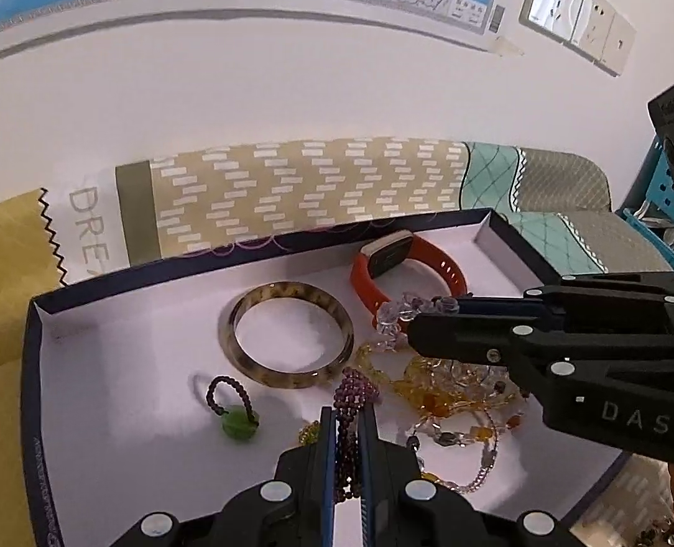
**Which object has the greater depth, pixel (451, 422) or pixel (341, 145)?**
Ranking pixel (451, 422) and pixel (341, 145) by depth, the farther comes out as pixel (341, 145).

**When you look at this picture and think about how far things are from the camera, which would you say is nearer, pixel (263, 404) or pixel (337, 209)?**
Comparing pixel (263, 404) and pixel (337, 209), the smaller distance from the camera belongs to pixel (263, 404).

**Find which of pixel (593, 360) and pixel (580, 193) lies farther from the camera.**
Of pixel (593, 360) and pixel (580, 193), the one with the larger depth is pixel (580, 193).

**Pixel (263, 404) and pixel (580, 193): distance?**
As the crow flies, pixel (263, 404) to pixel (580, 193) is 52.1 cm.

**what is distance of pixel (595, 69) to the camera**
The camera sees pixel (595, 69) at a depth of 35.7 cm.

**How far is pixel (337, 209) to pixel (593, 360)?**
Measured in 3D, the distance from pixel (337, 209) to pixel (593, 360) is 23.0 cm.

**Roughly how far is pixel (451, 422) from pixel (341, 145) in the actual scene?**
The distance from pixel (451, 422) to pixel (341, 145) is 20.6 cm.

